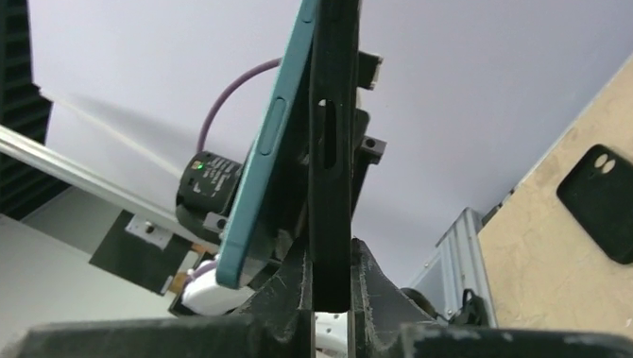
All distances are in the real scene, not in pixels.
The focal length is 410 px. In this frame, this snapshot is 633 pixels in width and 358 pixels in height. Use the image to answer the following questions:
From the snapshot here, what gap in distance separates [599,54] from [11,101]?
3181 mm

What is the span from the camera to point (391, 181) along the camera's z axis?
0.72 m

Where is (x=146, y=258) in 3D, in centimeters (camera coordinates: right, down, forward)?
(-48.6, 22.9, 119.1)

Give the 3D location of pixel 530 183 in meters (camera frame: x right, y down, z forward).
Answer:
(0.301, 0.007, 0.560)

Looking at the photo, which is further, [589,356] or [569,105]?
[569,105]

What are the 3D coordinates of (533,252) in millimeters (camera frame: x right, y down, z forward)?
(264, 90, 481)

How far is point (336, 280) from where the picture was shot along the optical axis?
0.395 ft

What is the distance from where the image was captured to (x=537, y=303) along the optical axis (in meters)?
0.43

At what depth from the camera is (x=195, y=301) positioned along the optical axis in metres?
0.51

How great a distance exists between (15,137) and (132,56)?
0.886ft

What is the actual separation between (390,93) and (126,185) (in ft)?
2.27

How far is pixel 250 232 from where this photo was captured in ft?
0.38

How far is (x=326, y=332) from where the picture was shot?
1.589ft

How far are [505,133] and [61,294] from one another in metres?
2.90

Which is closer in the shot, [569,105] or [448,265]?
[569,105]

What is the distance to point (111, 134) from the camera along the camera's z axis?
918 mm

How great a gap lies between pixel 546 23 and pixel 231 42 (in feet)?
1.55

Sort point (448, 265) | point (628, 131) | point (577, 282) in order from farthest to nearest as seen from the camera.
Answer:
point (448, 265) → point (628, 131) → point (577, 282)

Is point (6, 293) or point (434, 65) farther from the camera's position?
point (6, 293)

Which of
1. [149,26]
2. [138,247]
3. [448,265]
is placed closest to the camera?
[448,265]

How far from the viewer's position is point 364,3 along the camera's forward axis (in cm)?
57.6

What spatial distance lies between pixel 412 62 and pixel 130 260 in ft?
3.19

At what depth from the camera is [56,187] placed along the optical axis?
3.46 metres
